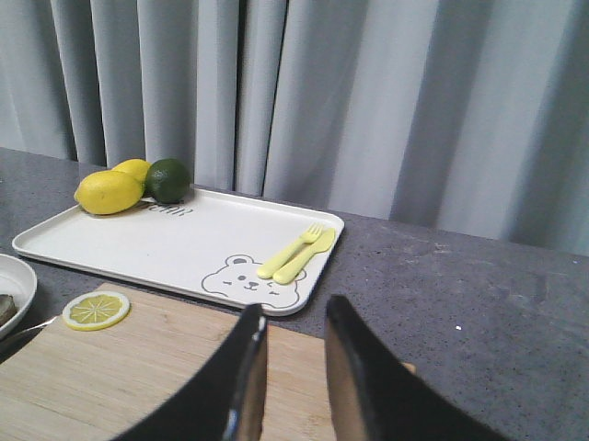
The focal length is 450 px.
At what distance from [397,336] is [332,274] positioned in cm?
12.5

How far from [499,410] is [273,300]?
23.3 centimetres

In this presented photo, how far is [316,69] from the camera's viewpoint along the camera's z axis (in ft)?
2.268

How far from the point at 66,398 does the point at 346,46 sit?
57.9 cm

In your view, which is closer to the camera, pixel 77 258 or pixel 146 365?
pixel 146 365

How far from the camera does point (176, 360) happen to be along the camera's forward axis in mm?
385

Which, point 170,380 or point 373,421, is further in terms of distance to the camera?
point 170,380

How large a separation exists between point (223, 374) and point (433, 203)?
71.6cm

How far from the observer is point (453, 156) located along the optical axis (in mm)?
712

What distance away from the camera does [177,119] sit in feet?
2.643

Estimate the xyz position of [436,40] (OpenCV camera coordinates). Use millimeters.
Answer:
(200, -234, 630)

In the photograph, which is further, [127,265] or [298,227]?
[298,227]

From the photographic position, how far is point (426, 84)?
654 mm

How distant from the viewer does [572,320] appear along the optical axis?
1.647 feet

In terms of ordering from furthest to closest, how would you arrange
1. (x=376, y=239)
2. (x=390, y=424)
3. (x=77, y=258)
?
1. (x=376, y=239)
2. (x=77, y=258)
3. (x=390, y=424)

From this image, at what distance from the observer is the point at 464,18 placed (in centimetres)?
62.5

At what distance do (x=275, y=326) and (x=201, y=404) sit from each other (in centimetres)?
39.9

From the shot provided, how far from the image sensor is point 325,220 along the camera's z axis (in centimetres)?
68.5

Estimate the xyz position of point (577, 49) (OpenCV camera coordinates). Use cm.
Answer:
(36.8, -20.8, 58.8)

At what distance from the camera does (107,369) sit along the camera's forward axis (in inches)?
14.59

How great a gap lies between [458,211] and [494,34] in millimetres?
268

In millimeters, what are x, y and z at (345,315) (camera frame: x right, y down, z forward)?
(12, 23, 100)

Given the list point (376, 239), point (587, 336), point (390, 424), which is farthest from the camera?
point (376, 239)
